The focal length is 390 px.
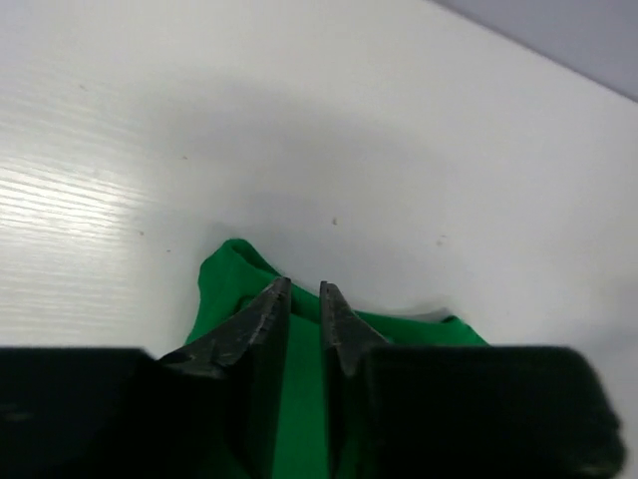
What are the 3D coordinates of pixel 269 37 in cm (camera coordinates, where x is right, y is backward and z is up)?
(-2.7, -21.4, 11.3)

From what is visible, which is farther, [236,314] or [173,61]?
[173,61]

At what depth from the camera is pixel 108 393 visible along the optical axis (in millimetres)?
32

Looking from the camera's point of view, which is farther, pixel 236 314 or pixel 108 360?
pixel 236 314

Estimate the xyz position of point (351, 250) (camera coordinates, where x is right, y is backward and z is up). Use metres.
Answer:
(0.021, -0.253, -0.005)

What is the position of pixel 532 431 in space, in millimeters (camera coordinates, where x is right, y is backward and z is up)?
(17, -30, -15)

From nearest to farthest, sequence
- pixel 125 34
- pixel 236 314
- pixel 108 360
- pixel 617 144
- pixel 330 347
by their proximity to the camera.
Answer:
pixel 108 360, pixel 330 347, pixel 236 314, pixel 125 34, pixel 617 144

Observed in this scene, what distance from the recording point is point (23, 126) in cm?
18.0

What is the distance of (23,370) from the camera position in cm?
3.3

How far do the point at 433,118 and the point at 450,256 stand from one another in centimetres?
9.7

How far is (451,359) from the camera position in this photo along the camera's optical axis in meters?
0.034

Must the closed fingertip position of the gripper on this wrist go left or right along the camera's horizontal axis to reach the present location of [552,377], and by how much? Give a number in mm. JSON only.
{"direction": "right", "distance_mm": 26}

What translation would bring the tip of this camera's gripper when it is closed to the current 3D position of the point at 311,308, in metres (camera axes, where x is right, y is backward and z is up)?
(0.001, -0.093, -0.024)

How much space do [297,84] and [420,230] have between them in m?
0.125

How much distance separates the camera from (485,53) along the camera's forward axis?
26.6 centimetres

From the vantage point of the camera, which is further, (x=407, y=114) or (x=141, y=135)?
(x=407, y=114)

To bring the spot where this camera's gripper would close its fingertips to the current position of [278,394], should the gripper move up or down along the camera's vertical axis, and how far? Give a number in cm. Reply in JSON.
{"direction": "down", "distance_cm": 2.9}

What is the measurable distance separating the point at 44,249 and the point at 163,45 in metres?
0.118

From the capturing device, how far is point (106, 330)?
206 mm

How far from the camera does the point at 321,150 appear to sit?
23.5 centimetres

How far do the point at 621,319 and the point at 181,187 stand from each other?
1.334 feet

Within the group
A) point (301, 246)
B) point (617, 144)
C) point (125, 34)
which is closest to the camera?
point (125, 34)

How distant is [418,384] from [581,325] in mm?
393

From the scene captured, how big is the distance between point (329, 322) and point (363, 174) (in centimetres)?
16.3

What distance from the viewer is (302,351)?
0.245 m

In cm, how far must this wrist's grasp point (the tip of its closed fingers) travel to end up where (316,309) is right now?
9.7

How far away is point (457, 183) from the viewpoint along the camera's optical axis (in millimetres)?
275
